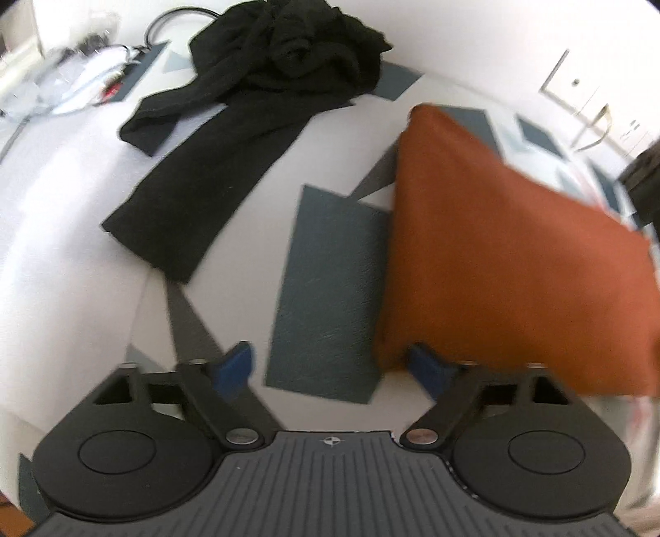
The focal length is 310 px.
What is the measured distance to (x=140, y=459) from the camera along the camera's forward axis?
0.150 ft

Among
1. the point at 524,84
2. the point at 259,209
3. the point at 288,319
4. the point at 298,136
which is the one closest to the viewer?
the point at 288,319

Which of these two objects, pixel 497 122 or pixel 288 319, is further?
pixel 497 122

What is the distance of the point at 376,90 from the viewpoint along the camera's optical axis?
31.7 centimetres

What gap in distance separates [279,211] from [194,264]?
0.073 meters

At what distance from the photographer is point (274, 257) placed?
205 millimetres

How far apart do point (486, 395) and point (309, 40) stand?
30.6cm

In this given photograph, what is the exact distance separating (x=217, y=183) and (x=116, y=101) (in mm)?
224

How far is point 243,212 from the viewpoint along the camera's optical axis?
0.707 ft

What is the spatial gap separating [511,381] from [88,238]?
27.7 cm

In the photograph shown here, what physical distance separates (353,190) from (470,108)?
0.261 m

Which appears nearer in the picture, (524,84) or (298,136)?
(298,136)

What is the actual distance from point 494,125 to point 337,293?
0.340m

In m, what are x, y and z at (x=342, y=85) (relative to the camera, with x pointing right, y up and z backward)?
(0.013, 0.191, -0.273)

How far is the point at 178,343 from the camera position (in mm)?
168

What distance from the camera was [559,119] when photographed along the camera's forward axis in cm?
36.6

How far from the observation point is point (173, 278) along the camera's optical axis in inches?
7.17

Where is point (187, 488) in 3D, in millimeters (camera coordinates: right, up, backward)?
(-26, -39, -41)

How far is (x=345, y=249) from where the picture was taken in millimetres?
217

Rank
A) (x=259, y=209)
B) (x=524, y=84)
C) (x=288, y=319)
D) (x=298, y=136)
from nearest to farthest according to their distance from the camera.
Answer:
(x=288, y=319)
(x=259, y=209)
(x=298, y=136)
(x=524, y=84)

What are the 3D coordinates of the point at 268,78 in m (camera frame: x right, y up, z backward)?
(-0.058, 0.183, -0.243)

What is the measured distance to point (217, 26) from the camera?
242mm
